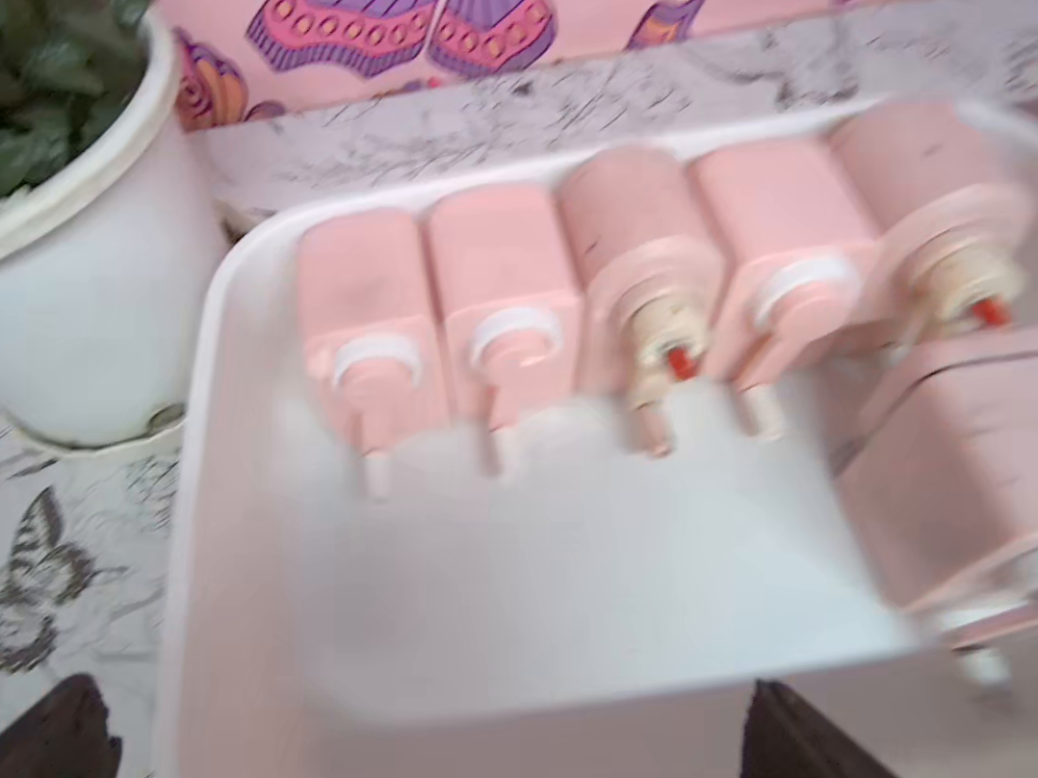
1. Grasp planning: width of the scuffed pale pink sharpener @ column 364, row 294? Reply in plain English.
The scuffed pale pink sharpener @ column 364, row 294: about 51 millimeters.
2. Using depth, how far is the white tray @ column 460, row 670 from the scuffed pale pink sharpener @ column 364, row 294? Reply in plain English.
I'd say 138 millimeters.
